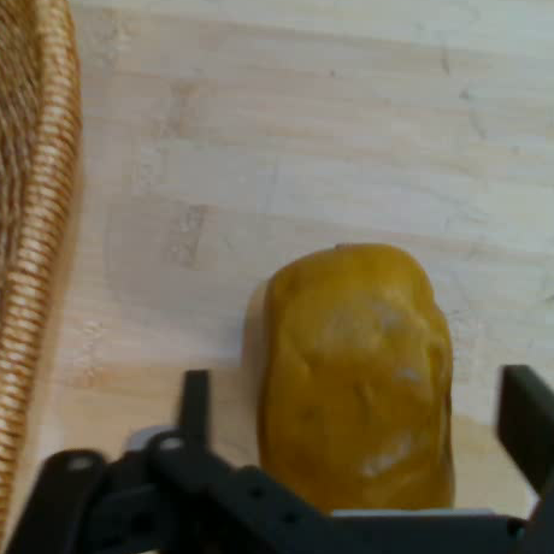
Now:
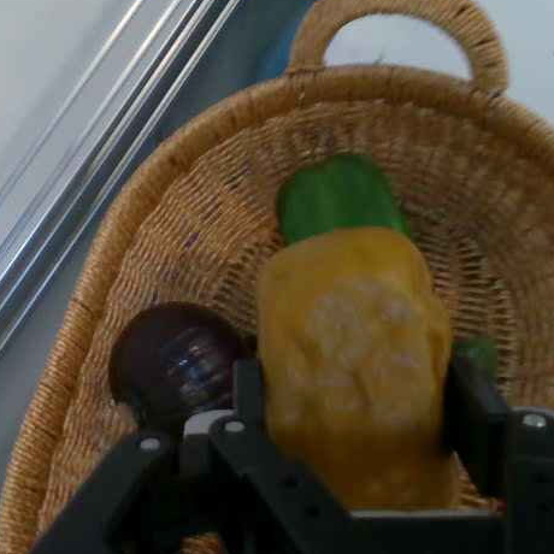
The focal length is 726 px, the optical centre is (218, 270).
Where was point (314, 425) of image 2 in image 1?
moved
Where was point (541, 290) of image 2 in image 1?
[21, 102]
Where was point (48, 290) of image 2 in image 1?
out of view
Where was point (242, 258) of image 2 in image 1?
out of view
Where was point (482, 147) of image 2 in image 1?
out of view
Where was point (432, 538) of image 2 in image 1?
on the gripper
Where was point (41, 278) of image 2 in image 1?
out of view
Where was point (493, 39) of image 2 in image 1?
out of view
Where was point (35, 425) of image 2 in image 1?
out of view
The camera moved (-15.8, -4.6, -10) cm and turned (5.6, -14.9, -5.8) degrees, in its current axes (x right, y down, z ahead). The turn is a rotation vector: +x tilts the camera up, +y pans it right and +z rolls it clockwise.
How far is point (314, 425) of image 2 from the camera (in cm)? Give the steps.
Match in image 1: it moved, so can't triangulate
Depth ≈ 16.2 cm
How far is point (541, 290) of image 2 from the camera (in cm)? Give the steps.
Match in image 1: (21, 102)
Lens distortion: small
Corrected for the turn = (21, 102) rotated by (-5.6, 14.9, 5.8) degrees = (229, 171)
Shift in x = 229 - 541 = -312 px
Pixels from centre = 229 - 218 = 11 px
Depth = (focal length · move right - pixels from centre · move ahead) / shift = (726 · (-15.8) - 11 · (-10)) / (-312) = (-11470.8 - (-110)) / (-312) = -11360.8 / (-312) = 36.4 cm
